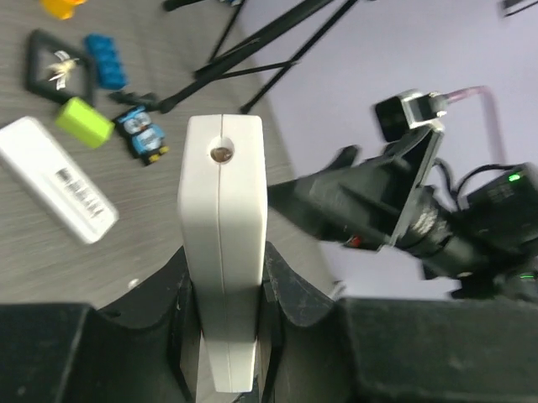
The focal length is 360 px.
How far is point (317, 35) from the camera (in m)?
0.55
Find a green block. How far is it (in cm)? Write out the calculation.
Pixel: (81, 121)
Edges: (76, 137), (94, 110)
Span in the image = √((94 - 76)² + (137 - 110)²) = 32 px
True span ≈ 3.5 cm
Distance = focal length · true span / span in the image = 360 · 3.5 / 32 = 39.4 cm
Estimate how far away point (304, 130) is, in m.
0.82
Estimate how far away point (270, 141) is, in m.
0.78
